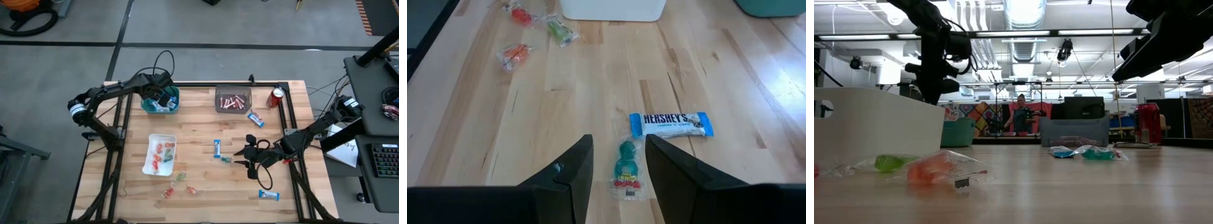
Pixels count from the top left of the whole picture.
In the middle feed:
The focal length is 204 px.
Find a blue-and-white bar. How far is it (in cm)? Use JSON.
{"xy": [672, 124], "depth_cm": 23.1}
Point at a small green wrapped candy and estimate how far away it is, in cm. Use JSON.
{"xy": [626, 168], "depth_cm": 20.8}
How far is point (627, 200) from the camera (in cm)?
19.8
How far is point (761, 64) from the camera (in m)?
0.31
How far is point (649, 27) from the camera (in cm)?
35.2
